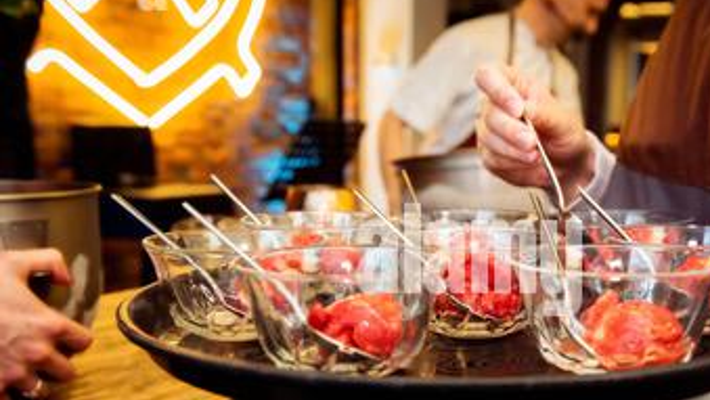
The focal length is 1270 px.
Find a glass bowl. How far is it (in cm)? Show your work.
Position in the image: (616, 306)
Endpoints: (528, 308), (706, 304)
Size in the image = sqrt((706 - 528)^2 + (308 - 304)^2) = 178 px
Real size ≈ 10.1 cm
Depth = focal length * real size / size in the image = 1270 * 10.1 / 178 = 72.1 cm
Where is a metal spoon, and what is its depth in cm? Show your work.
Position in the image: (281, 290)
Endpoints: (185, 204), (382, 361)
Size in the image = sqrt((382 - 185)^2 + (361 - 204)^2) = 252 px
Real size ≈ 14.0 cm
Depth = focal length * real size / size in the image = 1270 * 14.0 / 252 = 70.6 cm
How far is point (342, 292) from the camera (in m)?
0.721
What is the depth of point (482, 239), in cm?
85.9
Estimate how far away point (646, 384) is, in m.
0.644
